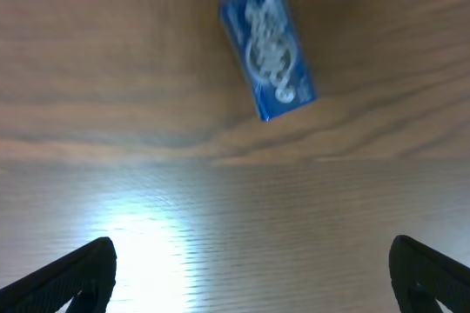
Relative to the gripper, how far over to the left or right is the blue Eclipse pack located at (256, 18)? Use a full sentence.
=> The lateral offset of the blue Eclipse pack from the gripper fingertips is 0.004 m to the right.
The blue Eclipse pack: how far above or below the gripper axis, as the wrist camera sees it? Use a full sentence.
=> The TCP, moving up or down in the tool frame to center on the blue Eclipse pack, needs to go 0.076 m up.
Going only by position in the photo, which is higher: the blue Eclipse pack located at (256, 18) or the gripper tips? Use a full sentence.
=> In the photo, the blue Eclipse pack located at (256, 18) appears higher than the gripper tips.
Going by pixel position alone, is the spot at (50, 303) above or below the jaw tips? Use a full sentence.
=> The spot at (50, 303) appears below the jaw tips in the image.
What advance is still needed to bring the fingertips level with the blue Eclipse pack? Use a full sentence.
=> For the fingertips to be even with the blue Eclipse pack, the arm must advance 0.116 m.
